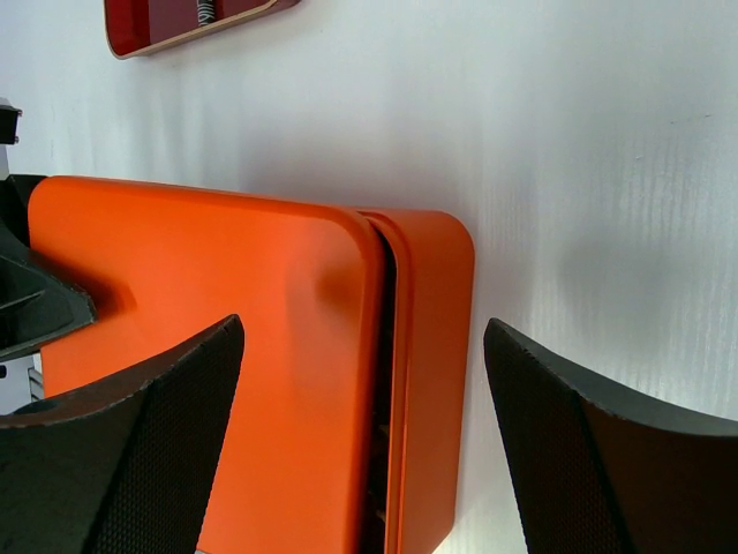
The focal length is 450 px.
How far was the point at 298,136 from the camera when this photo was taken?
0.904 feet

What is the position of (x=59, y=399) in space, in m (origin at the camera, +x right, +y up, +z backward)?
(-0.057, -0.023, -0.082)

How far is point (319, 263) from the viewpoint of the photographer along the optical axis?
16.1cm

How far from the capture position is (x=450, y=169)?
214 mm

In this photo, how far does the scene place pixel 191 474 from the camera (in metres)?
0.11

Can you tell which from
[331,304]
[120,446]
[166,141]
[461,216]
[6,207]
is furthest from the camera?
[166,141]

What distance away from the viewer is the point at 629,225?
0.17m

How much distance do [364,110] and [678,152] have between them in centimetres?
14.7

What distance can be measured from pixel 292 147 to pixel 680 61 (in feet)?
0.66

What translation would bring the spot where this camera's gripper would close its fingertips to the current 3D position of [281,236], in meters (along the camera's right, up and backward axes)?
(-0.030, 0.033, -0.019)

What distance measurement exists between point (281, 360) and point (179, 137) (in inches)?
10.40

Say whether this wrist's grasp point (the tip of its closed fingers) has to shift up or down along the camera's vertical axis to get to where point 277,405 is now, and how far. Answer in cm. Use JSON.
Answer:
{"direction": "down", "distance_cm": 3.4}

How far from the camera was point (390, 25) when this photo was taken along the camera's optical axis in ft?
0.74

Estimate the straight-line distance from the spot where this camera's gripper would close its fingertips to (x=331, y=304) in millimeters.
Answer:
18

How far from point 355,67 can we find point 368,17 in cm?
2.5

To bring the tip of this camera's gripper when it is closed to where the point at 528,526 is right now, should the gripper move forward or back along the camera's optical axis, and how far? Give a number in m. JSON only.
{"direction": "back", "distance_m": 0.040}

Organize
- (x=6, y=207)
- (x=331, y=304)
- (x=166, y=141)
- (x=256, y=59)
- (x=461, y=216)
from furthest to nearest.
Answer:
(x=166, y=141)
(x=256, y=59)
(x=6, y=207)
(x=461, y=216)
(x=331, y=304)

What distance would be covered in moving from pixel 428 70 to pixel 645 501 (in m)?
0.20

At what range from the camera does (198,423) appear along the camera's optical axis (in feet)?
0.37

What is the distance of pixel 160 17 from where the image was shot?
1.167 ft

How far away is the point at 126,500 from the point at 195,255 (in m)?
0.12

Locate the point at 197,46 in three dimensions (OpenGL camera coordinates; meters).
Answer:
(-0.128, 0.169, -0.330)

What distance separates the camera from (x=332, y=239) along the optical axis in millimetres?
157

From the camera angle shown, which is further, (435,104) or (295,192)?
(295,192)

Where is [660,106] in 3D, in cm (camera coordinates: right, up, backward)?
(10.3, 6.1, -15.9)

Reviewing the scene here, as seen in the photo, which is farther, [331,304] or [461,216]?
[461,216]

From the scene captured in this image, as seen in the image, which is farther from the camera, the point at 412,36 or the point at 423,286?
the point at 412,36
